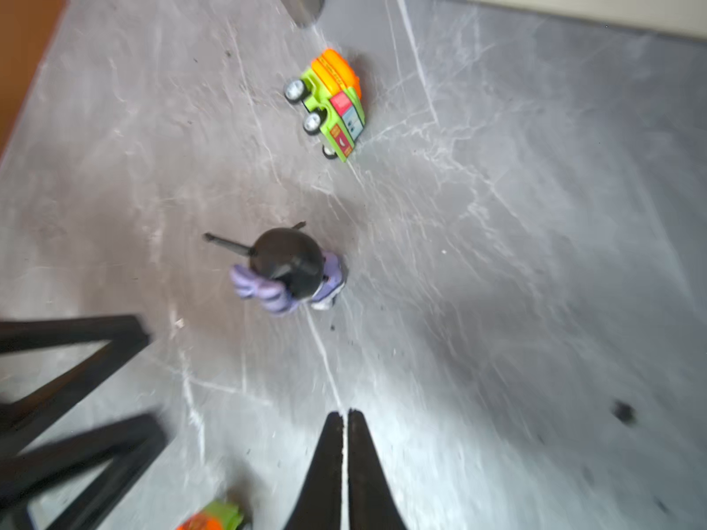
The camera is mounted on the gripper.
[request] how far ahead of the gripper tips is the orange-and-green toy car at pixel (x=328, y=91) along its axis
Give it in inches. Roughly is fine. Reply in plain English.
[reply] Moving straight along its axis, the tool tip reaches the level of the orange-and-green toy car at pixel (x=328, y=91) after 5 inches.
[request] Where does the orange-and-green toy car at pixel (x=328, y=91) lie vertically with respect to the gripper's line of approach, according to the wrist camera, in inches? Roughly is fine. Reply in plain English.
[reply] From the hand camera's perspective, the orange-and-green toy car at pixel (x=328, y=91) is offset from the gripper centerline by 4 inches up.
